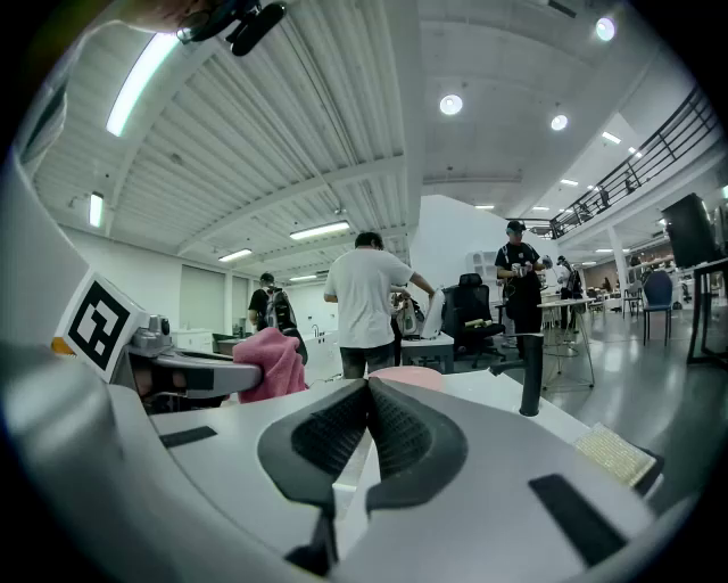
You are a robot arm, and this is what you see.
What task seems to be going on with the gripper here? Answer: The gripper is held closed over a work surface, and it isn't clear what task it is doing.
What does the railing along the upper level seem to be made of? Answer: Dark metal bars
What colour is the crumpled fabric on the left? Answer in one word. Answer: Pink
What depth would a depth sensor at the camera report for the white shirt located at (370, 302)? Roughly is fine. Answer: The white shirt located at (370, 302) sits 4 feet from the camera.
